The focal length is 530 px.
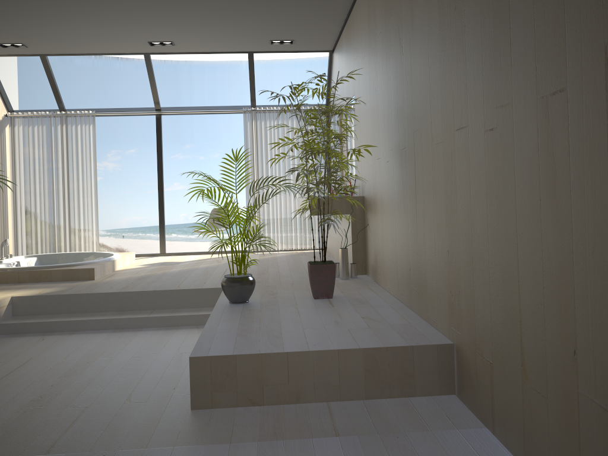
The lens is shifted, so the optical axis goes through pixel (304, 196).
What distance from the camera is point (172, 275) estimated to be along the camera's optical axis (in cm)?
558

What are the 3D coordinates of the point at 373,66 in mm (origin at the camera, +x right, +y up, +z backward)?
(598, 1117, -4505)

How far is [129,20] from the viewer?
18.7ft

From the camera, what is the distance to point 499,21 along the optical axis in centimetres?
208

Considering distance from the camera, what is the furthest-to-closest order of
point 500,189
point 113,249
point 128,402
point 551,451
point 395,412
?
point 113,249, point 128,402, point 395,412, point 500,189, point 551,451

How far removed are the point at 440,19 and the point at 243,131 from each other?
1545cm

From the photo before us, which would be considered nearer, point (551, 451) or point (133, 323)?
point (551, 451)

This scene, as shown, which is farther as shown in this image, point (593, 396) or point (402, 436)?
point (402, 436)

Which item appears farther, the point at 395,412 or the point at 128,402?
the point at 128,402

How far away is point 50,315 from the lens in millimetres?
4541

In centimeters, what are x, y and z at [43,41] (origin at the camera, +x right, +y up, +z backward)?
(-313, 186, -630)

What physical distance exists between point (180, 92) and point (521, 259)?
1687cm

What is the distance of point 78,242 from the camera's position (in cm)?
743

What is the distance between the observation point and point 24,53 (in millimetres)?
6764

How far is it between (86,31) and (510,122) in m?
5.39

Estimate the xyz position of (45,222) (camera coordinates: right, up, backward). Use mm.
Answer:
(-3621, -363, -7360)

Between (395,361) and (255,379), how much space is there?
714 mm

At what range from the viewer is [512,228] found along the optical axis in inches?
79.8

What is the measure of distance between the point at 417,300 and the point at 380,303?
42 centimetres

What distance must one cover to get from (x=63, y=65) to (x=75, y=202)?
34.5 feet

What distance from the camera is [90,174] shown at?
7.46 m

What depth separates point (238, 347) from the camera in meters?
2.77

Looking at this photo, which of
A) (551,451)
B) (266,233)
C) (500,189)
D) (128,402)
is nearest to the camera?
(551,451)
